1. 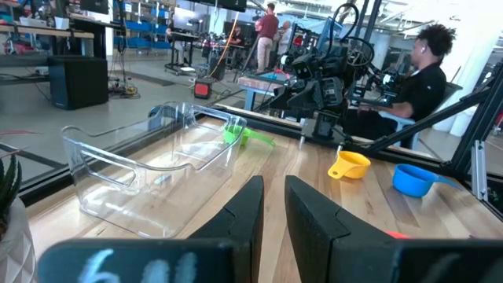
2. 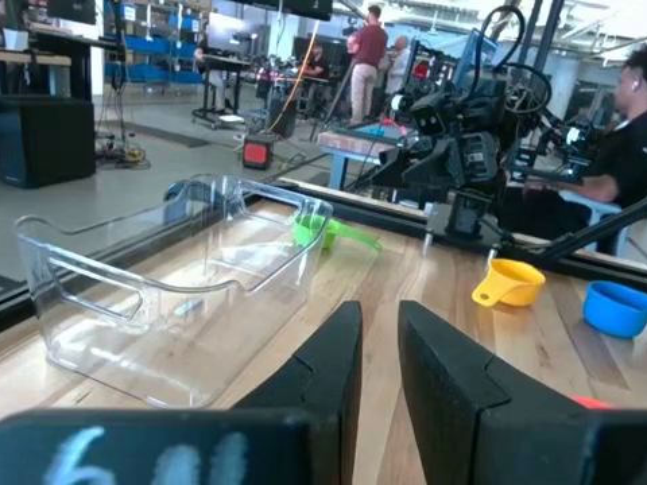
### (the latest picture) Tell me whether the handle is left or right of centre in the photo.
left

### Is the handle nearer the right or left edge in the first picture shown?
left

